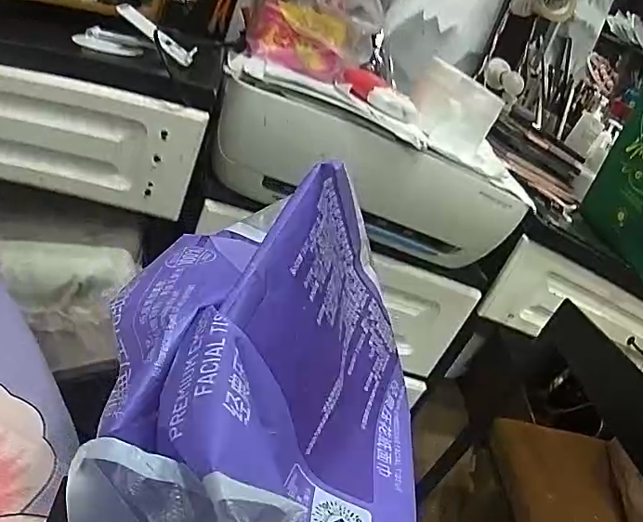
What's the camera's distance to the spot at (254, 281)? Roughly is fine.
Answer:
The depth is 11 cm.
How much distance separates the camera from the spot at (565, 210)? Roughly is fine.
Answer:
That's 89 cm.
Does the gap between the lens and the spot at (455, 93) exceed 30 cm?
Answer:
Yes.
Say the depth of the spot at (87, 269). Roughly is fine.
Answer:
Estimated at 70 cm.
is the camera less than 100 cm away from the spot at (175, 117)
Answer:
Yes.
